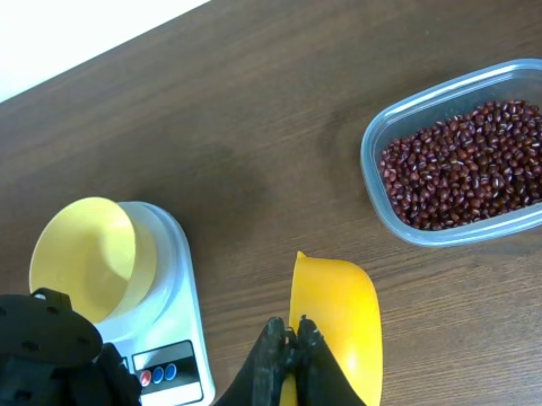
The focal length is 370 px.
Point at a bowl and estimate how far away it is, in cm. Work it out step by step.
Pixel: (535, 80)
Edges: (461, 76), (515, 232)
Size in the image = sqrt((515 - 461)^2 + (232 - 76)^2) = 165 px
True size ≈ 12.3 cm
Depth = focal length * true size / size in the image = 370 * 12.3 / 165 = 27.6 cm
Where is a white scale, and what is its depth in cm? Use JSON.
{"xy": [154, 333], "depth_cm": 35.3}
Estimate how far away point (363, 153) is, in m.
0.29
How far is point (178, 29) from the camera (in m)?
0.49
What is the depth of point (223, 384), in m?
0.34
